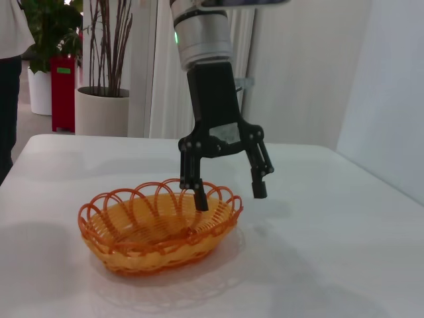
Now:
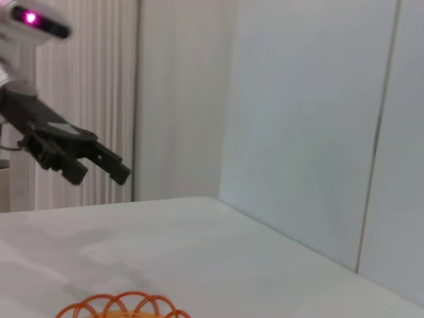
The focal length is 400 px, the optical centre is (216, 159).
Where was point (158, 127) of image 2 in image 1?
[273, 68]
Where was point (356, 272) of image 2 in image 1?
out of view
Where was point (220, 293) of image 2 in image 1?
[335, 251]
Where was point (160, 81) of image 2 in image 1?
[282, 17]
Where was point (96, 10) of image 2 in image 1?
out of view
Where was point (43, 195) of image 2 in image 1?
[157, 126]
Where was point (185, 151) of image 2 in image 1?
[301, 96]
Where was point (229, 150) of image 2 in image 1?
[355, 98]
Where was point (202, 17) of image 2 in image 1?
out of view
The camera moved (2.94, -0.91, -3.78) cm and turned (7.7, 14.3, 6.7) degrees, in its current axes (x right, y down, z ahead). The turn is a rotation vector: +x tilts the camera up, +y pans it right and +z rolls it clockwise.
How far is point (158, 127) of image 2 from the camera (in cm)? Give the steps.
Same point in image 1: (273, 68)
Lens distortion: small
With the camera's turn undone = (273, 68) rotated by (-7.7, -14.3, -6.7) degrees = (165, 123)
Parallax in x = 165 − 158 = 7 px, too small to triangulate
Depth ≈ 144.4 cm
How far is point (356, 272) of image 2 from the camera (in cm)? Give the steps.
Same point in image 1: out of view, so can't triangulate
Depth ≈ 58.2 cm
